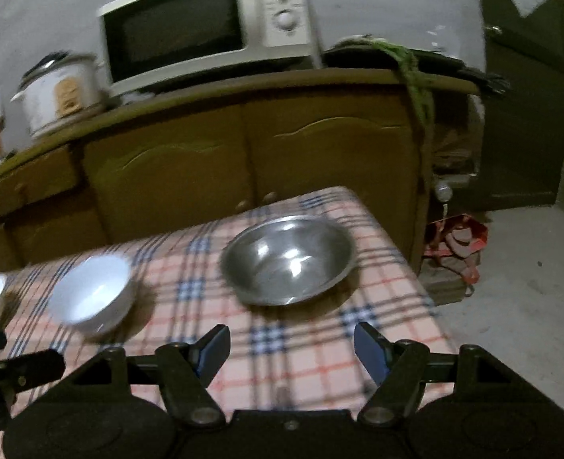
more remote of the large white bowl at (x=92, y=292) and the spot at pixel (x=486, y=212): The spot at pixel (x=486, y=212)
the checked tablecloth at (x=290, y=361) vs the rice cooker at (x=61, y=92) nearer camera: The checked tablecloth
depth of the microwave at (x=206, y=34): 0.523m
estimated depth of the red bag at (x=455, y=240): 0.879m
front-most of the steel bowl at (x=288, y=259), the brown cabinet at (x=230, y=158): The steel bowl
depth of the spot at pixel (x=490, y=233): 1.155m
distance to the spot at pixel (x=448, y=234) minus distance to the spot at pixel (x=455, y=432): 0.845m
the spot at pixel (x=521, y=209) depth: 1.307m
